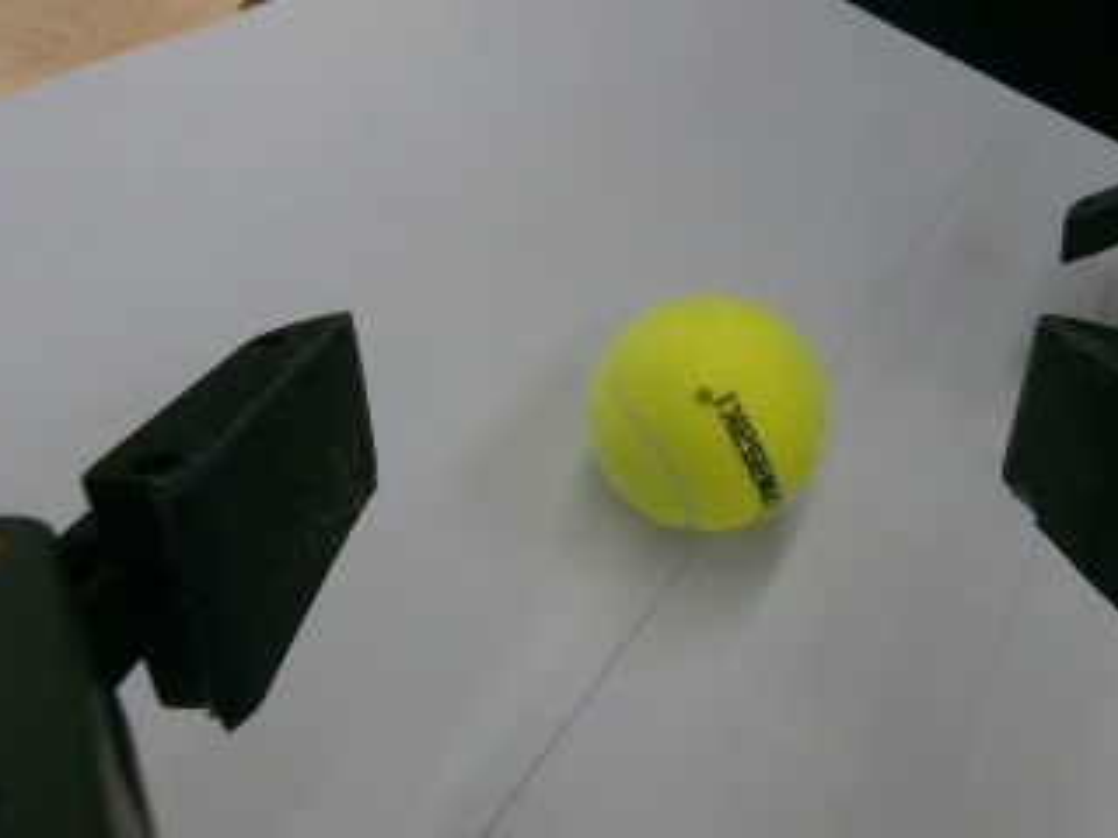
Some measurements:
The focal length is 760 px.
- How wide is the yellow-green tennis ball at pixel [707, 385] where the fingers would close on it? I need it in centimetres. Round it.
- 6cm.
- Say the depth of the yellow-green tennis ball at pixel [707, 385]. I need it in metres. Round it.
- 0.19m.
